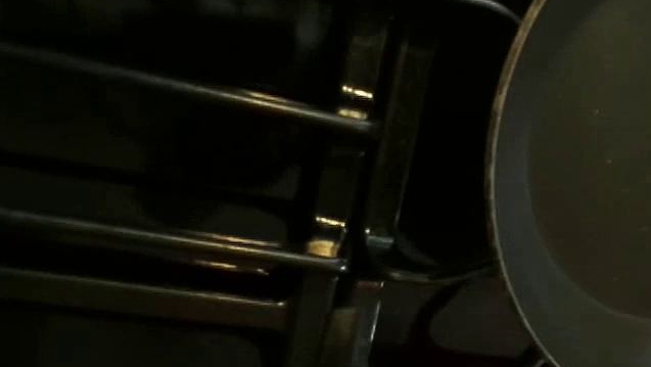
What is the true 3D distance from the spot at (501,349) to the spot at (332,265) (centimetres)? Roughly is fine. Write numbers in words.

Eleven centimetres

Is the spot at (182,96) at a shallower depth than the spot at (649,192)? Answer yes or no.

Yes

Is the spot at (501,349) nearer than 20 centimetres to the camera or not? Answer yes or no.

No

